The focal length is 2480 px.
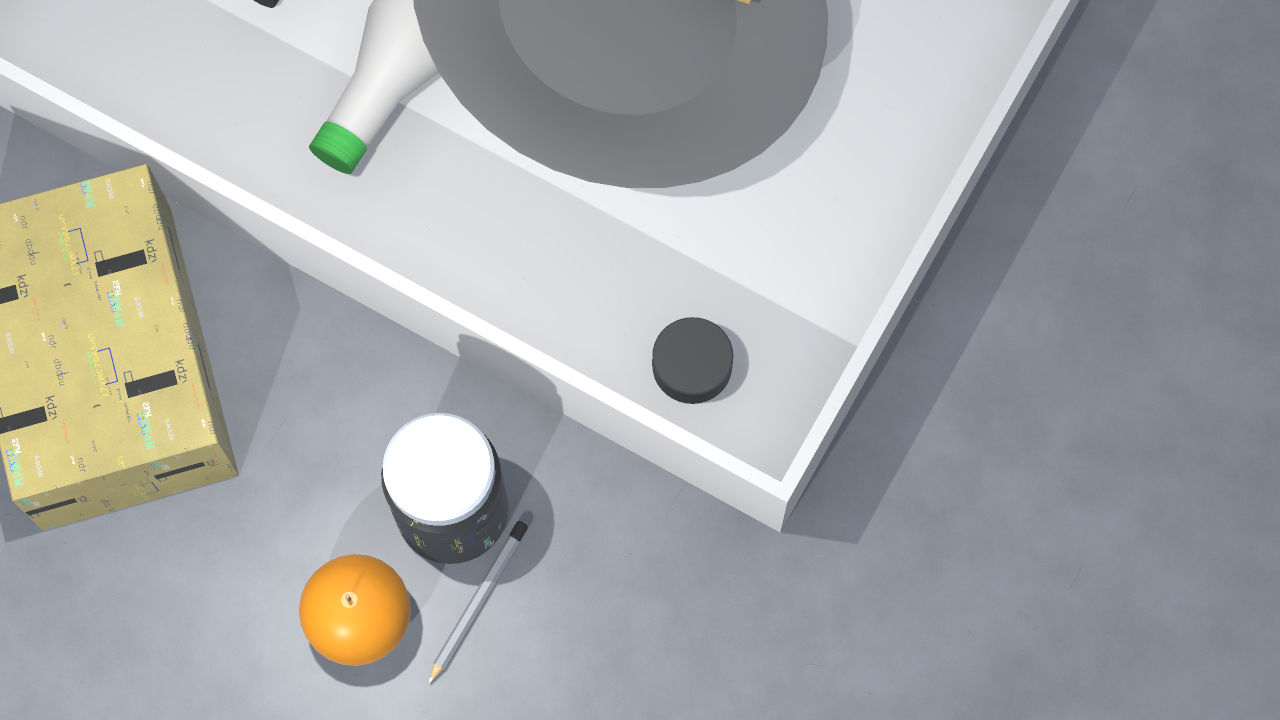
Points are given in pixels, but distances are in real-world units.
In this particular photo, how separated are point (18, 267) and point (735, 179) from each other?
427mm

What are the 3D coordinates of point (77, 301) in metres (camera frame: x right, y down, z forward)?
(-0.320, -0.033, 1.408)

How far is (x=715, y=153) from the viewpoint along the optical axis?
1.458m

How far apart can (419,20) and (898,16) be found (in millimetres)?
305

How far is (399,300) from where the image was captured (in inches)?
56.34

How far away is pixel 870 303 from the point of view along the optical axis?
1.484 meters

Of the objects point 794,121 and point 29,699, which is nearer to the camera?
point 29,699

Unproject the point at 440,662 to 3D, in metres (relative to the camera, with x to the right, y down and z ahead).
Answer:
(-0.114, 0.173, 1.418)

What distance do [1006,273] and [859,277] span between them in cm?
8.9

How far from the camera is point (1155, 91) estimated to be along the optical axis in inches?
60.10

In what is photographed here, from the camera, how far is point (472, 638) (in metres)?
1.429

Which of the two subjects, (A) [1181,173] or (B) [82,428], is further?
(A) [1181,173]

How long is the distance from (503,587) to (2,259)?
0.343 meters

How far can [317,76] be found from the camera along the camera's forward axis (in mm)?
1528

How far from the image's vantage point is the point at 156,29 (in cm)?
153.7

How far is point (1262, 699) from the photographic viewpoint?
141.8cm
